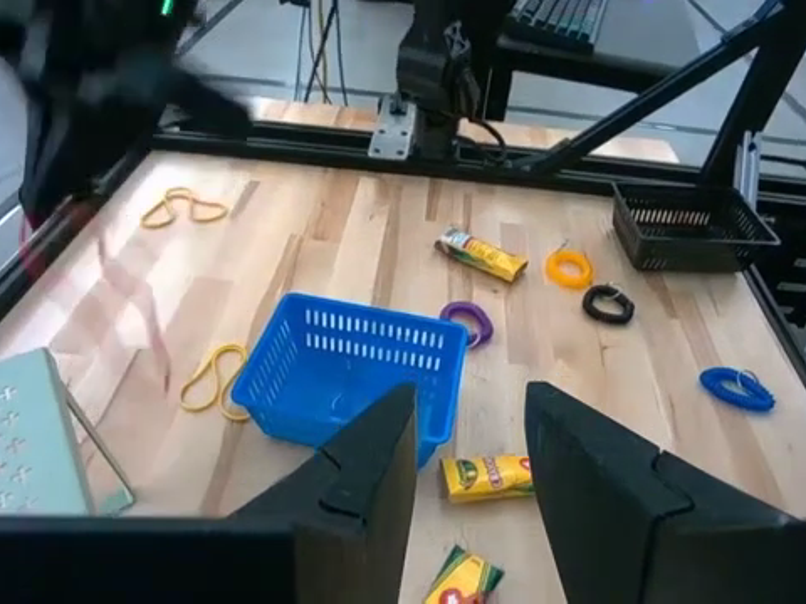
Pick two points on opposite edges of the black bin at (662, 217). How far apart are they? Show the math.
Real span ≈ 16.4 cm
Opposite edges: (615, 226), (771, 231)
Span in pixels = √((771 − 615)² + (231 − 226)²) = 156 px
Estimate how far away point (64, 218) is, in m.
0.549
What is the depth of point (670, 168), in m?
0.727
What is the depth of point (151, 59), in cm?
26.4
